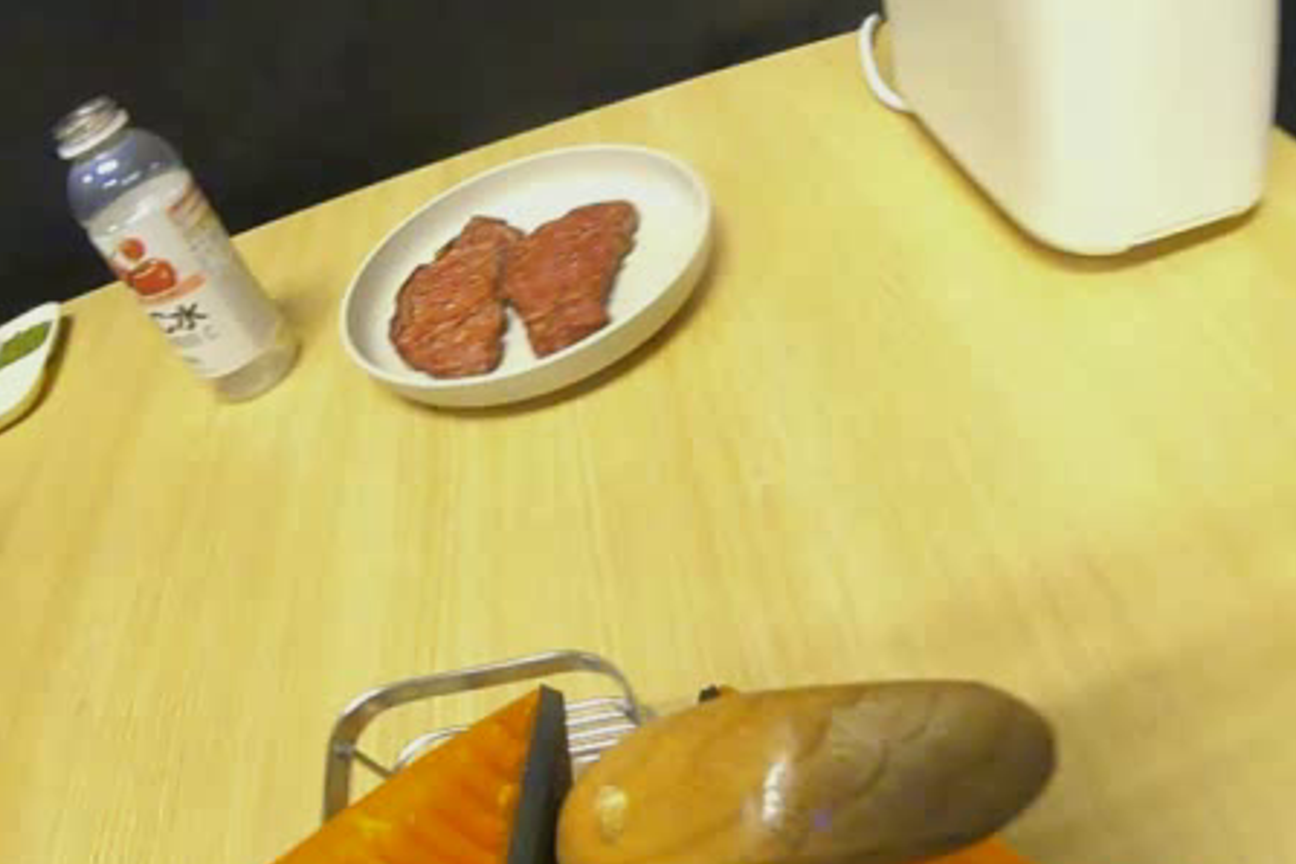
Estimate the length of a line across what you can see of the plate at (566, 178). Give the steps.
Real size ≈ 19.5 cm
Edge pixels: (354, 353), (708, 201)
Size in the image = √((708 − 354)² + (353 − 201)²) = 385 px
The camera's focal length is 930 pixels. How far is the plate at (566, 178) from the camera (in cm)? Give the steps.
Distance from the camera = focal length × real size ÷ size in the image = 930 × 19.5 ÷ 385 = 47.1 cm
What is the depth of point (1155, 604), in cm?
22.5
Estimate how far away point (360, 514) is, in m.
0.372
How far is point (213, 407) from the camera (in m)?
0.481
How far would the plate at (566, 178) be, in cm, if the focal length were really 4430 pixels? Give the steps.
Distance from the camera = focal length × real size ÷ size in the image = 4430 × 19.5 ÷ 385 = 224.4 cm
